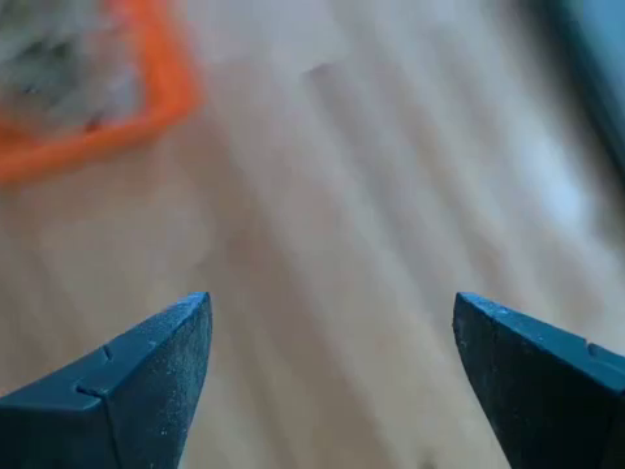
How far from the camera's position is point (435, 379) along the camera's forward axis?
25.3 centimetres

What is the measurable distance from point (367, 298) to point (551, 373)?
0.174 meters

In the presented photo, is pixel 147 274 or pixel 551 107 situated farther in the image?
pixel 551 107

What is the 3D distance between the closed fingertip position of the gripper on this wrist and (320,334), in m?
0.131

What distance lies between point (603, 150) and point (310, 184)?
0.226 m

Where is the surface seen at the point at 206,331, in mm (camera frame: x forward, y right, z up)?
(99, -25, -23)

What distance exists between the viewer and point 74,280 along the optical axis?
20.0 centimetres

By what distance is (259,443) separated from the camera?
0.217 m

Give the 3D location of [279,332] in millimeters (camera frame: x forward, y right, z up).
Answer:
(228, -18, -53)

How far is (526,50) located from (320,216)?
0.653 feet

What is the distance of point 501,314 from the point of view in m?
0.091

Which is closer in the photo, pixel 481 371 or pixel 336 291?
pixel 481 371

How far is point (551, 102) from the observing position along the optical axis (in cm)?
30.4

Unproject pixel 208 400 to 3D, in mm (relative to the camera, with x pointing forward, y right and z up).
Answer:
(212, -53, -84)

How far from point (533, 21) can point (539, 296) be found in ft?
0.643

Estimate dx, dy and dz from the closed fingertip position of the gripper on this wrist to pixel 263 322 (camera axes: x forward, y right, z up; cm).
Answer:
(11.6, -3.3, -2.8)

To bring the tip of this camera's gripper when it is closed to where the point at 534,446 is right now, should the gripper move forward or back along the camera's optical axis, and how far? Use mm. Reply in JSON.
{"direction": "back", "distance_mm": 31}

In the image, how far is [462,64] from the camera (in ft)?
0.939

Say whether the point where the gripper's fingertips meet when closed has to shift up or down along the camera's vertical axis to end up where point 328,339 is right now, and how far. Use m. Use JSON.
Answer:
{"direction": "down", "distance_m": 0.039}

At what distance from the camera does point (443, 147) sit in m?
0.274

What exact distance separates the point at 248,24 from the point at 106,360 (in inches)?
8.95

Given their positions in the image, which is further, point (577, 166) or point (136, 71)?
point (577, 166)

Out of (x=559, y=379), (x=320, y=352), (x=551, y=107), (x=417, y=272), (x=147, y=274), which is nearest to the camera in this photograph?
(x=559, y=379)

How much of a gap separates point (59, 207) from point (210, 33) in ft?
0.413

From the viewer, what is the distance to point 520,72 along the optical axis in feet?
0.983

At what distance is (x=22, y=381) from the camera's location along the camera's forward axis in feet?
0.616

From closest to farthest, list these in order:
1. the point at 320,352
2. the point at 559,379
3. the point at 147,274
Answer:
the point at 559,379, the point at 147,274, the point at 320,352
